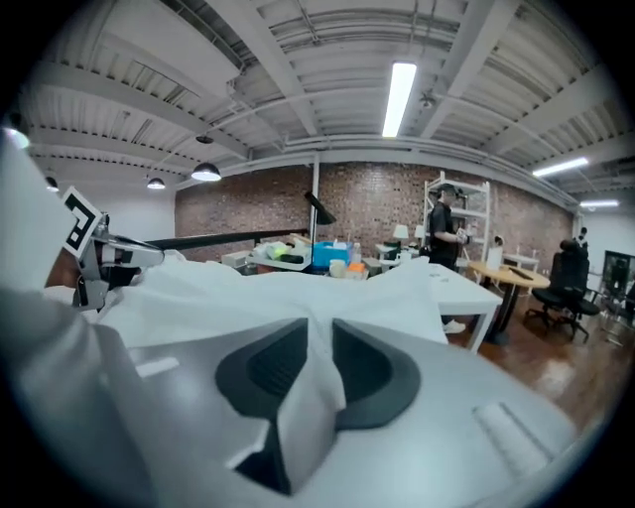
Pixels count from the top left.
### How far is it from the spot at pixel (227, 227) over to the spot at pixel (251, 200)?
(1) 1.05 m
(2) 2.30 m
(1)

### How far is it from the spot at pixel (200, 205) over to the spot at pixel (193, 255)?
(1) 0.86 m
(2) 3.36 m
(3) 1.70 m
(3)

### How far is it from the spot at pixel (425, 213) over to the spot at pixel (412, 251)?
(1) 0.97 m
(2) 1.56 m
(1)

